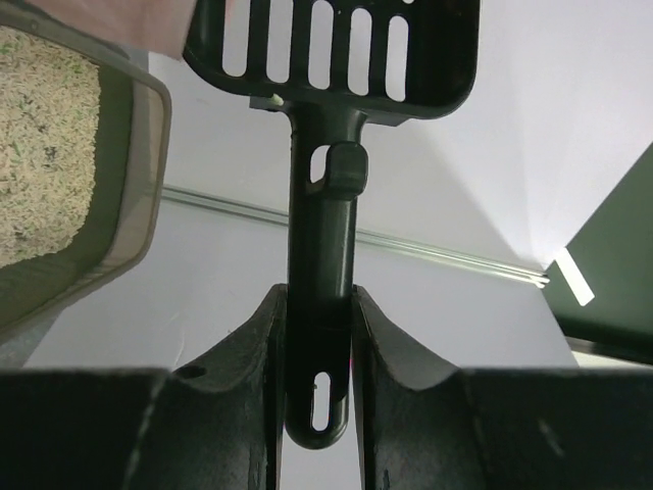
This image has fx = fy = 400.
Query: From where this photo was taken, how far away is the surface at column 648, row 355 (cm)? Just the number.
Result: 269
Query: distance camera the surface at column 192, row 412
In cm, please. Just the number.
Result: 5
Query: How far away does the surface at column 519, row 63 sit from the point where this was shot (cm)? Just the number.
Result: 69
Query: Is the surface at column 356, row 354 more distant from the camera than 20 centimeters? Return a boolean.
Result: False
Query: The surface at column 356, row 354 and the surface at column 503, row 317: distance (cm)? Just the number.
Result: 87
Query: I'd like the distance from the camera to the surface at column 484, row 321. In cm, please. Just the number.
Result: 86
